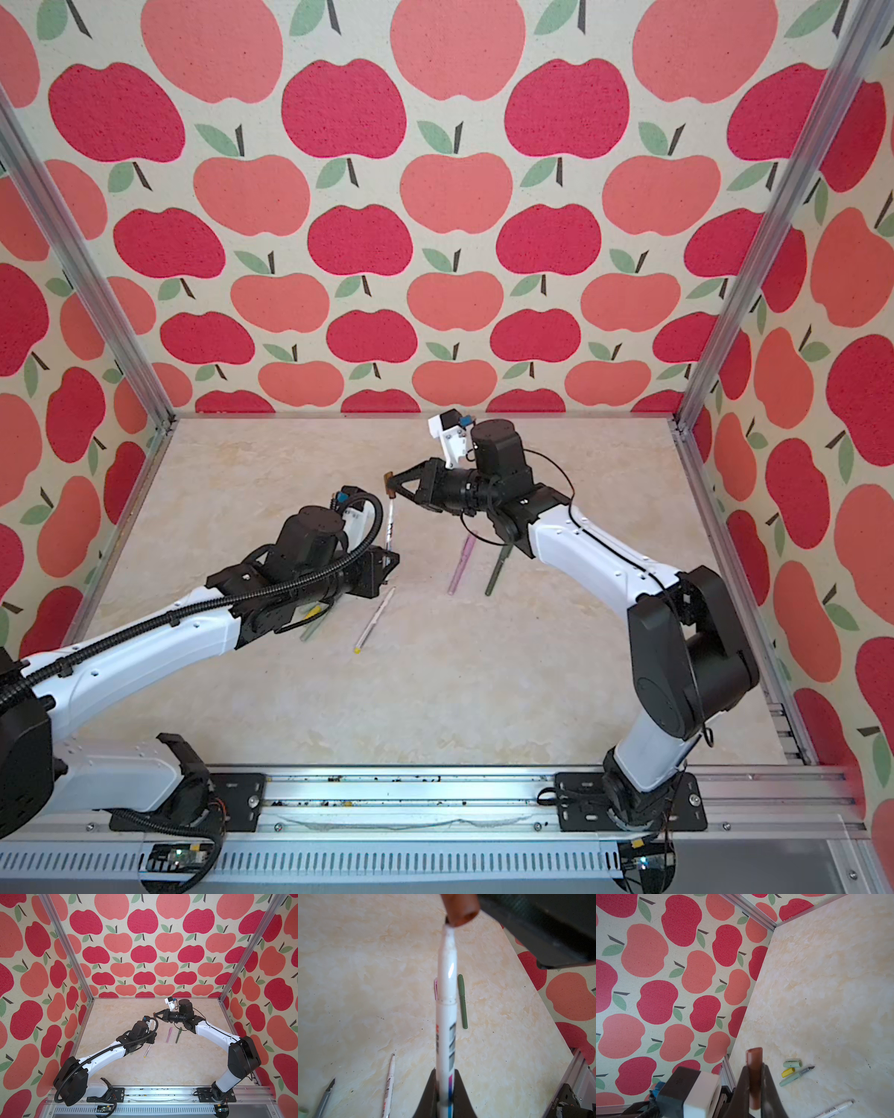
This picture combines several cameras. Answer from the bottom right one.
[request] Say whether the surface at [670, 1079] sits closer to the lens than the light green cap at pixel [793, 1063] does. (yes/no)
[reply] yes
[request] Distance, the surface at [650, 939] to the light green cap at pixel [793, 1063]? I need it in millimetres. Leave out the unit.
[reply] 659
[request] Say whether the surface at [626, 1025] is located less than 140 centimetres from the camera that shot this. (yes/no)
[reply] yes
